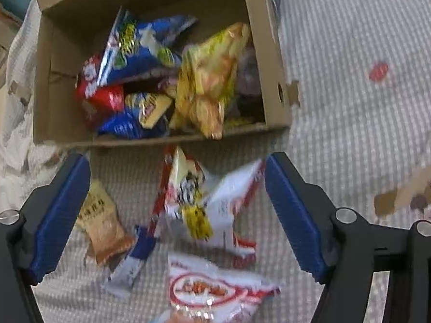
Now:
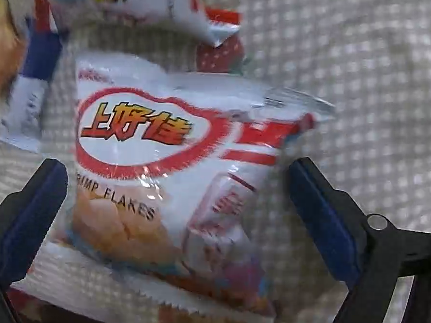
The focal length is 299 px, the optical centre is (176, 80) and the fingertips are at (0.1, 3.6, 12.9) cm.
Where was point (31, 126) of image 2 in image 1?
[127, 283]
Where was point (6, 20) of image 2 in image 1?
[116, 218]
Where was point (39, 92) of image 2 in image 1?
[138, 266]
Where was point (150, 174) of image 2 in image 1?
[208, 307]
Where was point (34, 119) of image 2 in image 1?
[130, 280]
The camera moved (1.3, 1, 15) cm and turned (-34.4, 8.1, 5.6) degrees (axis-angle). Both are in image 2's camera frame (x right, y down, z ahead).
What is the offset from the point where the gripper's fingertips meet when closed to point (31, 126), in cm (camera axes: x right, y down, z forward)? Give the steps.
Same point in image 1: (127, 283)
Lens distortion: too large to triangulate
Depth by eye: about 17.3 cm
Right of the camera: about -9.3 cm
Down from the camera: about 2.9 cm
Offset = (right, down, depth) - fingertips = (-9.3, 2.9, 17.3) - (0.1, 3.6, 12.9) = (-9.4, -0.7, 4.4) cm
Between the fingers? no
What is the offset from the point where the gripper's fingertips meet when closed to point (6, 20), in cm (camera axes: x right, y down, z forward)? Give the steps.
Same point in image 1: (116, 218)
Lens distortion: too large to triangulate
Depth by eye: about 18.5 cm
Right of the camera: about -12.1 cm
Down from the camera: about -4.3 cm
Offset = (right, down, depth) - fingertips = (-12.1, -4.3, 18.5) - (0.1, 3.6, 12.9) = (-12.2, -7.9, 5.6) cm
Between the fingers? no
